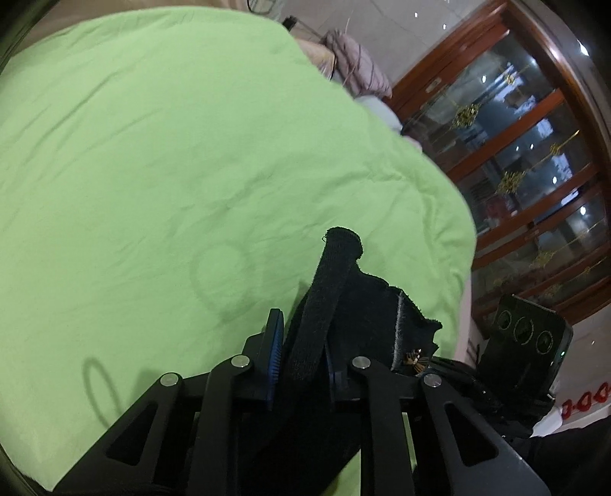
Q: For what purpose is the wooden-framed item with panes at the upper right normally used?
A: Closing off a doorway or cabinet
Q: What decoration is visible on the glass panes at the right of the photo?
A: The glass panes bear gold-coloured ornamental motifs.
Q: What's the distance to the point at pixel (325,305) from the camera position in millimetres? Leave out the unit.
A: 108
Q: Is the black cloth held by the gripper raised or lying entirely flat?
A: Raised
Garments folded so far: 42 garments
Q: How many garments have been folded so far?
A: 42 garments
Q: How far from the camera would you say the point at (301,209) is in millimetres? Leave out the unit.
A: 197
Q: So how far away from us is the point at (486,150) in this picture in millimetres? Leave out the unit.
A: 1203
